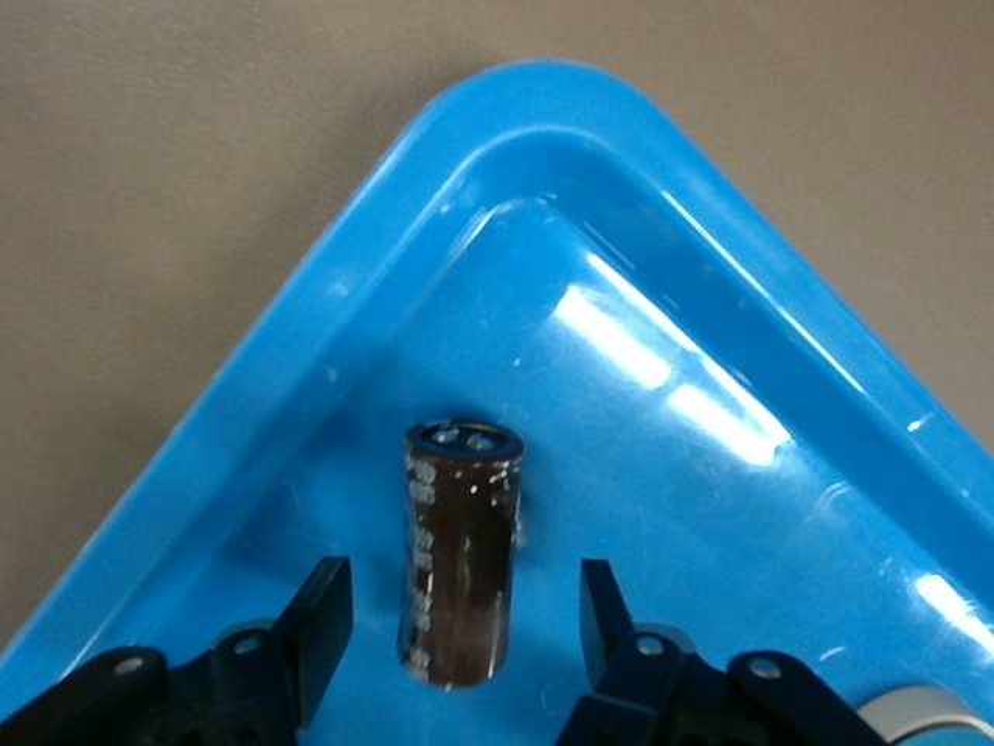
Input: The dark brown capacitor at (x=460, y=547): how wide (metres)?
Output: Around 0.024 metres
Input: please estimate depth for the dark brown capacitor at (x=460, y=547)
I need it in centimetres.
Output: Around 13.5 centimetres
